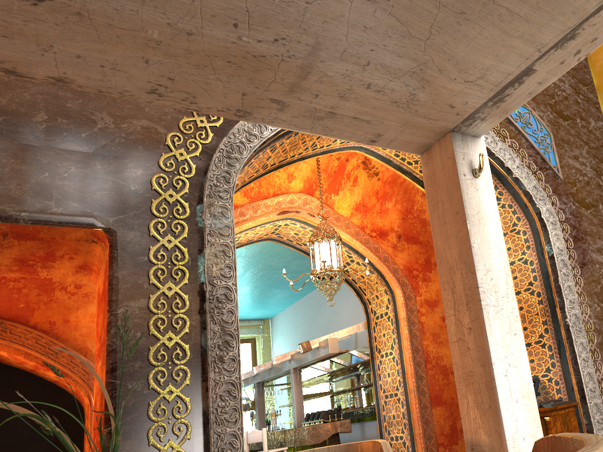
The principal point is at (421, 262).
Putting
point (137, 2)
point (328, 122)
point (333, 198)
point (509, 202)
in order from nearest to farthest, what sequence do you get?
1. point (137, 2)
2. point (328, 122)
3. point (509, 202)
4. point (333, 198)

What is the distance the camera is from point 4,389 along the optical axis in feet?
19.1

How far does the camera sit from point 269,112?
6.42 feet

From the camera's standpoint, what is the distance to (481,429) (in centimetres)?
206

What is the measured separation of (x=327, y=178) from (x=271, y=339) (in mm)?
8350

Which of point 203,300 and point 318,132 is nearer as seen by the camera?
point 318,132

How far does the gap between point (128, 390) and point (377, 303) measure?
5884mm

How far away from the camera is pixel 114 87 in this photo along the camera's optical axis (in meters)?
1.69

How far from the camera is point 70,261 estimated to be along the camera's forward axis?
12.3 ft

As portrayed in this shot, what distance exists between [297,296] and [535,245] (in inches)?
330

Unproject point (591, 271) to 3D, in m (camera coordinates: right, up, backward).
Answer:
(2.13, -0.12, -6.30)

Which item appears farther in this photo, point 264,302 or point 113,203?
point 264,302

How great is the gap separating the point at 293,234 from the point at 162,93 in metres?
6.72

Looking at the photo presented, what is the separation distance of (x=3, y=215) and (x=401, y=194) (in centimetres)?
621

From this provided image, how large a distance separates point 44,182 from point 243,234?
14.4ft

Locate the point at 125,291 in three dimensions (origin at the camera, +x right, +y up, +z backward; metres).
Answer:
(-1.93, -0.19, -3.26)

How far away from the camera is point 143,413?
3114 millimetres

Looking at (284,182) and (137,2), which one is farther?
(284,182)

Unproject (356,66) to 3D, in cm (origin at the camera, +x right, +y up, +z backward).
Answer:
(-25, 71, -181)

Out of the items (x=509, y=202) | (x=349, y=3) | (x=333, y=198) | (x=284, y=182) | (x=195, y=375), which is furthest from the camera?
(x=333, y=198)

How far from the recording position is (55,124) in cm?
332

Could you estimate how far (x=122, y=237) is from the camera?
3.35 metres

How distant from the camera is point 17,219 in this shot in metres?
3.05
